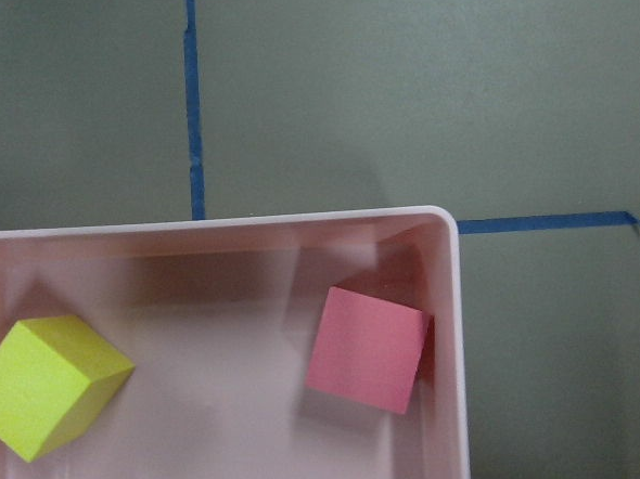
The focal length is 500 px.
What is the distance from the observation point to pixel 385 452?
0.348 m

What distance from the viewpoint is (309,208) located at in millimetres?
368

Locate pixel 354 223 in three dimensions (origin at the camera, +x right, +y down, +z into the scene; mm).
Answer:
(19, -9, 281)

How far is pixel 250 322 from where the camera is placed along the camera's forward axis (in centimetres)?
36.2

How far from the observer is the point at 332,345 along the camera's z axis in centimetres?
30.0

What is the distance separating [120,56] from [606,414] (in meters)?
0.440

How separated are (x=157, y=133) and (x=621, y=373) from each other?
37.6cm

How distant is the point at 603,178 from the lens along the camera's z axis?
35.5 centimetres

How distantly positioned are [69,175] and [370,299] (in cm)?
25.0

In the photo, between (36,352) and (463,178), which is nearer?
(36,352)

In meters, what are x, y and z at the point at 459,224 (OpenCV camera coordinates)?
(0.100, -0.011, 0.360)

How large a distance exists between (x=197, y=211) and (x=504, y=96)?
240mm

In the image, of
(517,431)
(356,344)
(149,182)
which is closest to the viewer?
(356,344)

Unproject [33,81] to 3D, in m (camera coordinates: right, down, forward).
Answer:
(-0.222, -0.122, 0.392)

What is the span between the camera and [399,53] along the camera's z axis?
372 mm

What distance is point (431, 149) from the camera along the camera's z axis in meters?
0.365

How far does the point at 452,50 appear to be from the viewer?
370 mm

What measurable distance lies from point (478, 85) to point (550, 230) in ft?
0.385

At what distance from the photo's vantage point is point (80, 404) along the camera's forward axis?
0.317 m

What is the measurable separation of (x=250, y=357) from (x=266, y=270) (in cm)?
6.3

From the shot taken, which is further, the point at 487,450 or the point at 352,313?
the point at 487,450

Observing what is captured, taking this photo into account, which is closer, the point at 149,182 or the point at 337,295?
the point at 337,295

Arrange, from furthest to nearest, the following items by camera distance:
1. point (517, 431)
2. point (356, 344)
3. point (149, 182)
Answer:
point (149, 182), point (517, 431), point (356, 344)
